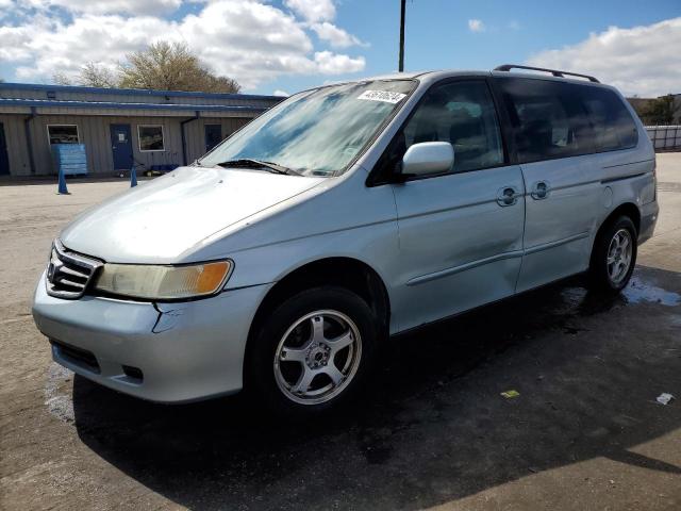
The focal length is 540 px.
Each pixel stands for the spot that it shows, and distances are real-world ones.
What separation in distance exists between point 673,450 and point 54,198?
48.1ft

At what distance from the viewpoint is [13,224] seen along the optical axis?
30.4ft

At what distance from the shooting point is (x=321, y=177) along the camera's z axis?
9.15ft

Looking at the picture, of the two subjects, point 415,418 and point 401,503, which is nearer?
point 401,503

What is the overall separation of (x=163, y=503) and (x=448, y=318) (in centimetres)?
186

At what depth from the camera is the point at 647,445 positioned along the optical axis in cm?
253

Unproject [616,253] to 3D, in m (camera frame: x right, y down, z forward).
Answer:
(2.40, -0.01, 4.68)

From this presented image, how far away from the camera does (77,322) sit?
2.41 m

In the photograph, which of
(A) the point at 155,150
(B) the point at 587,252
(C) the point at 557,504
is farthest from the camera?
(A) the point at 155,150

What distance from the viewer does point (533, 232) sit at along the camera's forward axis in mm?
3629

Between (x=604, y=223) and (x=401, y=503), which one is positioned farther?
(x=604, y=223)

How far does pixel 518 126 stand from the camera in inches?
143

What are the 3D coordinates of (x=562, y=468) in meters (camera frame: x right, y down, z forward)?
(0.98, 0.94, 2.36)

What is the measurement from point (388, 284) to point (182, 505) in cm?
142

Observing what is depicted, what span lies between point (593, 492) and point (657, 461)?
43 centimetres

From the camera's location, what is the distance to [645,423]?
8.94 feet

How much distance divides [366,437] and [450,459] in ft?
1.37

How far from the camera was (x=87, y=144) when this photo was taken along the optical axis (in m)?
23.8

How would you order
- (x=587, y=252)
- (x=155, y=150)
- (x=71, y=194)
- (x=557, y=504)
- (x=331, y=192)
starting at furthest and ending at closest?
(x=155, y=150)
(x=71, y=194)
(x=587, y=252)
(x=331, y=192)
(x=557, y=504)

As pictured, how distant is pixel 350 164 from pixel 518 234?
1357 mm

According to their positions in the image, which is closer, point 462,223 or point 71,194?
point 462,223

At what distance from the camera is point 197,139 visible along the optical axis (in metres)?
27.3

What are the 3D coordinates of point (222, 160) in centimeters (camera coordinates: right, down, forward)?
(-78, -63, 355)
